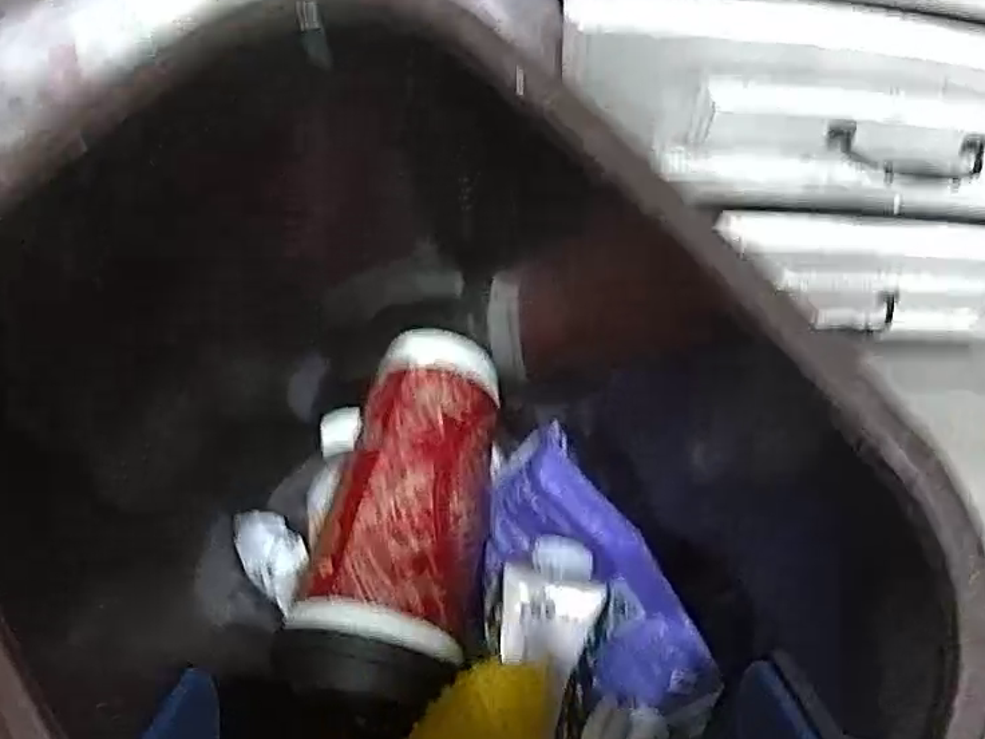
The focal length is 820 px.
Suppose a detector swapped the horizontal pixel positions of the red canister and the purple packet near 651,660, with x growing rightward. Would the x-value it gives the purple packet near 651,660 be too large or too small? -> too small
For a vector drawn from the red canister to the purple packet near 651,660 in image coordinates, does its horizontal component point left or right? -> right
